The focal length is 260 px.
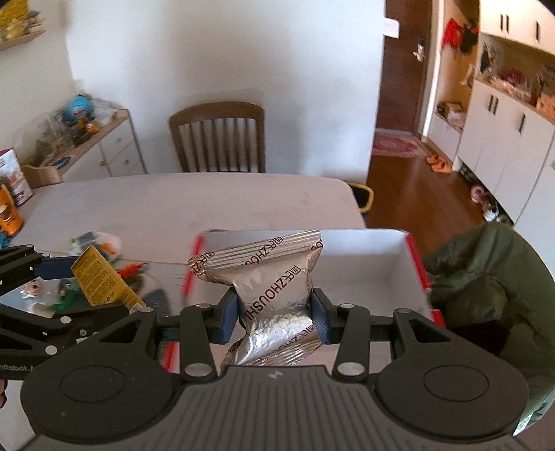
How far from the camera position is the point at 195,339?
7.1 centimetres

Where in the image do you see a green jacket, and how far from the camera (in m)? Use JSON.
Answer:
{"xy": [486, 278], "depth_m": 0.457}

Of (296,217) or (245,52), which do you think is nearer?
(296,217)

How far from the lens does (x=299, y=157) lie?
1339 mm

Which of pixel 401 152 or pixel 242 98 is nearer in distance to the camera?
pixel 242 98

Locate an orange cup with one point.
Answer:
[9,215]

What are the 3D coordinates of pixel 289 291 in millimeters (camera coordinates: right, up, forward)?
(7, -32, 137)

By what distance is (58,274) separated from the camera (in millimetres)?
161

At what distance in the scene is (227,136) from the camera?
117.5 cm

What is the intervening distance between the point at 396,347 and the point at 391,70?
301.1 centimetres

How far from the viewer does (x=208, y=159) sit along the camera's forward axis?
48.95 inches

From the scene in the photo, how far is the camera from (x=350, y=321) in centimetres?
8.5

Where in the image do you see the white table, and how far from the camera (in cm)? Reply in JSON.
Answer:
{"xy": [173, 201], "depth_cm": 57.1}

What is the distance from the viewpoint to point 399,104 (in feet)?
8.051

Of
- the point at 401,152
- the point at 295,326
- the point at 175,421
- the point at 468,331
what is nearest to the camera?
the point at 175,421

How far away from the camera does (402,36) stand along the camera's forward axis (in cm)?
188.2

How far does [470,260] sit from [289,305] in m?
0.613

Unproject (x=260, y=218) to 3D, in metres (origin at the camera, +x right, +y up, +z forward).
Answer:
(-0.030, 0.027, 0.516)

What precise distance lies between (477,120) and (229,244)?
7.711ft

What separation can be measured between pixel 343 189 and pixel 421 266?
330 millimetres

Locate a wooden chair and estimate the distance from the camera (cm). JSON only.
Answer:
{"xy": [218, 139], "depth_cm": 118.5}

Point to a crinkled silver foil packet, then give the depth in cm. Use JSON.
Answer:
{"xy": [267, 281], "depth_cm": 13.9}
